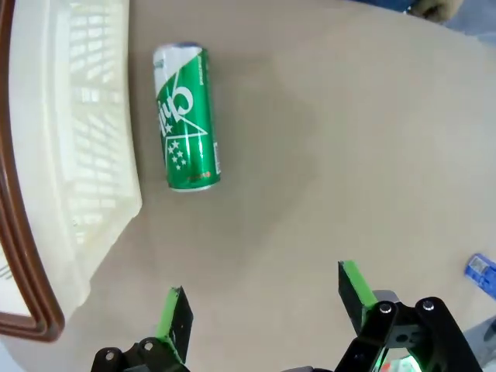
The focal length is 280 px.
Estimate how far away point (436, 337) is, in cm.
6.9
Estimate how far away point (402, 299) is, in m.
0.389
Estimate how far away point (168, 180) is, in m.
0.257
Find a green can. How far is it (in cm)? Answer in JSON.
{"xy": [186, 117], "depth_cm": 23.2}
